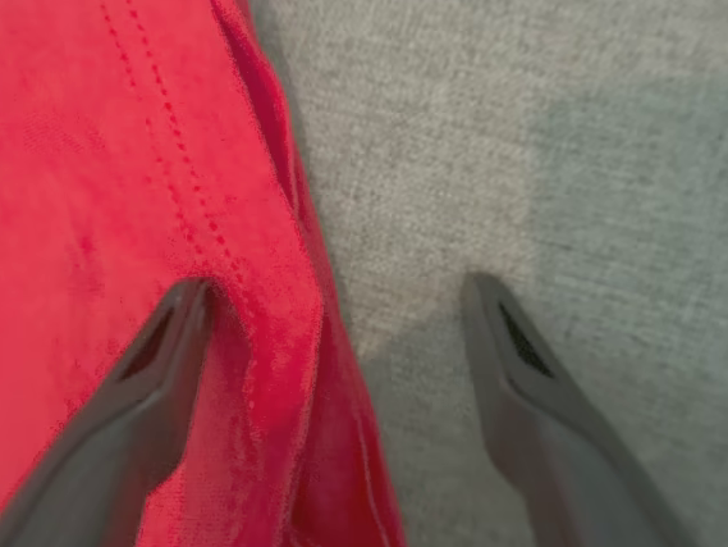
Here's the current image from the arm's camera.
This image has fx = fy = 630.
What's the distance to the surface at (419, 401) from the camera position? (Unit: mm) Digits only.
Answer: 101
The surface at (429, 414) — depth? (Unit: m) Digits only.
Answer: 0.101
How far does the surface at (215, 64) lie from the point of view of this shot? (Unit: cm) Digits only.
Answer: 10.4
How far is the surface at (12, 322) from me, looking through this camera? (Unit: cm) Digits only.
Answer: 11.4
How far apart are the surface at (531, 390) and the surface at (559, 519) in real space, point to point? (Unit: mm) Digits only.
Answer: 16
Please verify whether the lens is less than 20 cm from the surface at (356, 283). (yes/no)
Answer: yes
